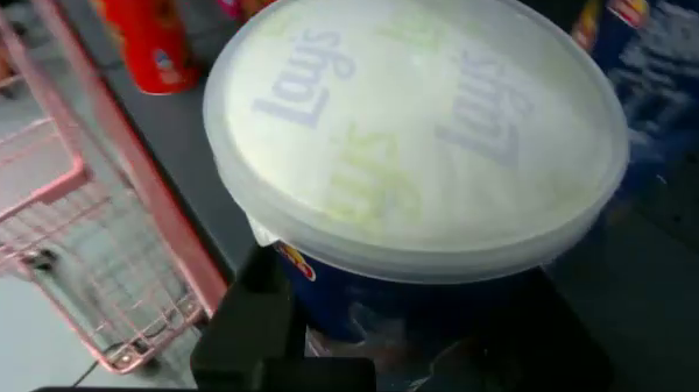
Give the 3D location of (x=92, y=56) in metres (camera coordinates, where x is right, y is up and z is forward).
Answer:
(-0.300, 0.163, 0.440)

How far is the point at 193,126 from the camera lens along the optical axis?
37.2cm

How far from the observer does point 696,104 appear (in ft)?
0.475

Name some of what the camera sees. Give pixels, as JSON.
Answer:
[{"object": "blue can", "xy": [418, 147]}]

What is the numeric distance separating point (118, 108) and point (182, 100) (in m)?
0.063

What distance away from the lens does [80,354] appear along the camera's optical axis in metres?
1.164

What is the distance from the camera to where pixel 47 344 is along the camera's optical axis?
118.6 cm

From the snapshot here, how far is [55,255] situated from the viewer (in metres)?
1.317

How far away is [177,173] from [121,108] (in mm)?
123

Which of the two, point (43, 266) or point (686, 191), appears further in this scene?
point (43, 266)

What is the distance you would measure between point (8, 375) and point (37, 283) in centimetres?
27.2

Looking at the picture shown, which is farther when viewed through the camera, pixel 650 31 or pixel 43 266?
pixel 43 266

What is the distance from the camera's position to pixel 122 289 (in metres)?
1.236

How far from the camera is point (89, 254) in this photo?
1310mm

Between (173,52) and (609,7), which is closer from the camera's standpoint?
(609,7)

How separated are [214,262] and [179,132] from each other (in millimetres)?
149

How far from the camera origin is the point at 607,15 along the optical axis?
143 mm

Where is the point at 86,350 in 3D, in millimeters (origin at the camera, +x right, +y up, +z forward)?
(-806, -476, 1164)
